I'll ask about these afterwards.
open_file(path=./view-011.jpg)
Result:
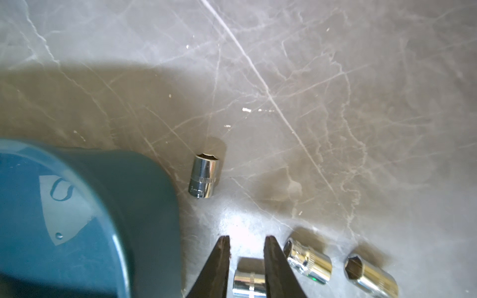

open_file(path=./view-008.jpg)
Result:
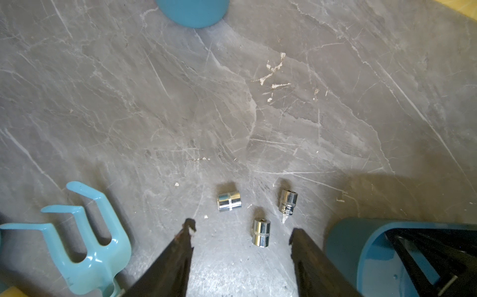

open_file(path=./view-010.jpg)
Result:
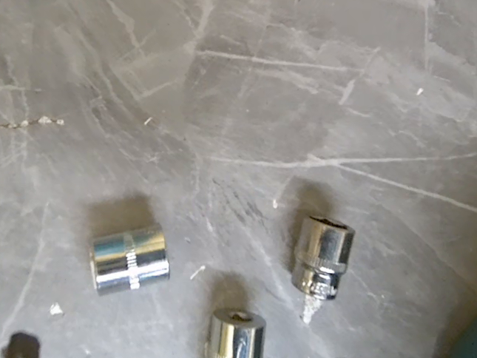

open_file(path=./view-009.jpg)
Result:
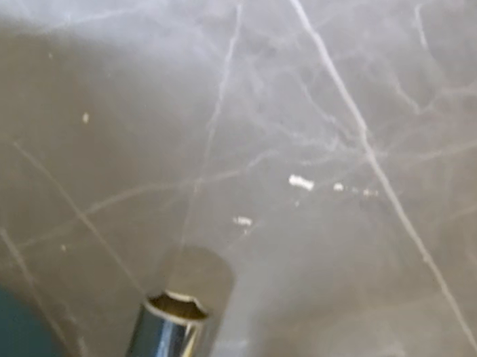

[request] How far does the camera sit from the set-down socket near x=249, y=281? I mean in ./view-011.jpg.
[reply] 12.5 cm
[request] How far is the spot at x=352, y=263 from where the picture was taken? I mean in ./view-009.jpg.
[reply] 11.4 cm
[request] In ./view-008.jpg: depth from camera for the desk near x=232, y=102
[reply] 21.9 cm
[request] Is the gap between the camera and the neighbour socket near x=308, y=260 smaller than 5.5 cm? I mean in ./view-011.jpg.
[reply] No
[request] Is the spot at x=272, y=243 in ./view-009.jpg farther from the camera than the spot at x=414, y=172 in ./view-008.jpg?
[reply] No
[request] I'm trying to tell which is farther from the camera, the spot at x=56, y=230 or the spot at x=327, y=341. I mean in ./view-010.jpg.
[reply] The spot at x=327, y=341
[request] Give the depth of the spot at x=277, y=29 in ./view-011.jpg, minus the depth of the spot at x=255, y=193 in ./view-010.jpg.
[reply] -8.5 cm
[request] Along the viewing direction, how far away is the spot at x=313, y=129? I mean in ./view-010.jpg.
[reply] 20.5 cm
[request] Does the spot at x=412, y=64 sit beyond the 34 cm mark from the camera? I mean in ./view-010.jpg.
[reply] No
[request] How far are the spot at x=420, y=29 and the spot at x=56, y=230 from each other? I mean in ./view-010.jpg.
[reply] 16.8 cm
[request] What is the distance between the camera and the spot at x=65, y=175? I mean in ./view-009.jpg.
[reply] 12.7 cm
